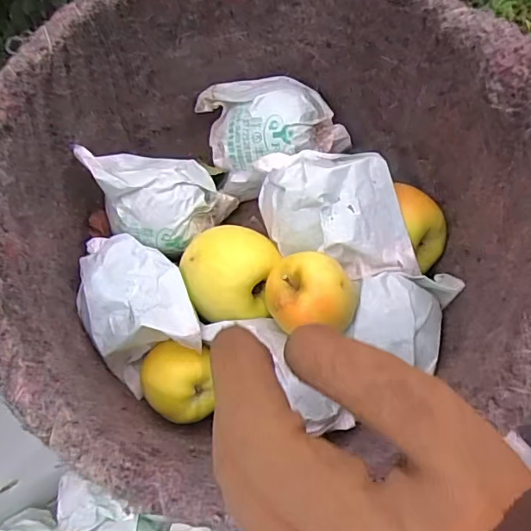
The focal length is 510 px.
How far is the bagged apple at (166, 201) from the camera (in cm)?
43.8
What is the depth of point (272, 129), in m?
0.436
